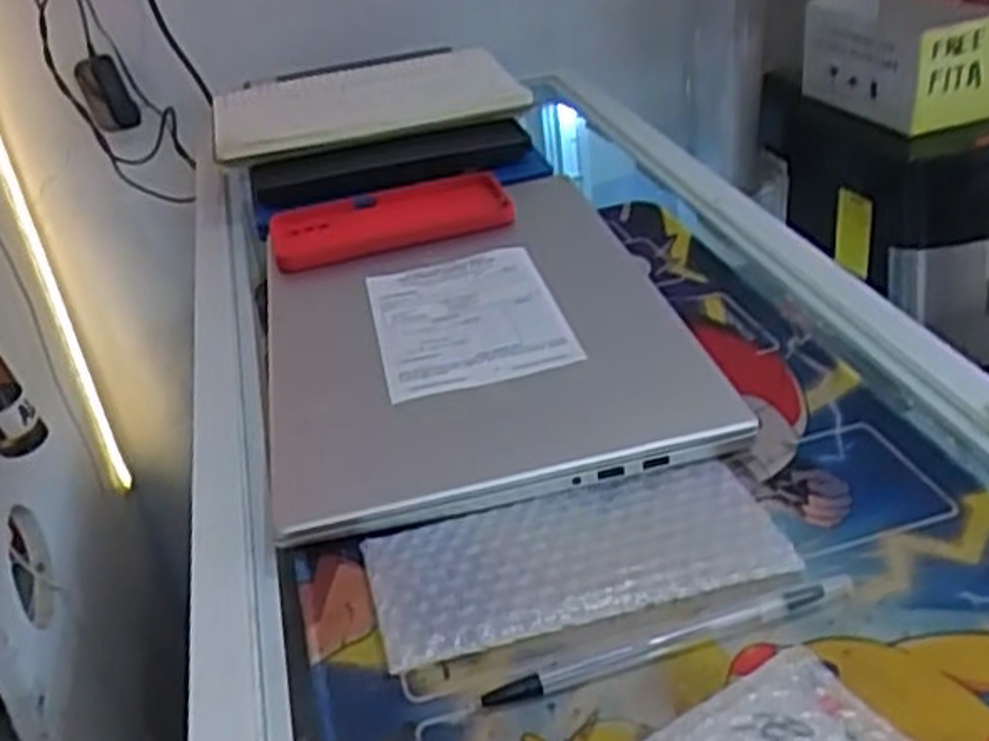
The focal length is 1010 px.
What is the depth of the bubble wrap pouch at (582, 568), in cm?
42.5
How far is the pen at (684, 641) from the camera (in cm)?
38.1
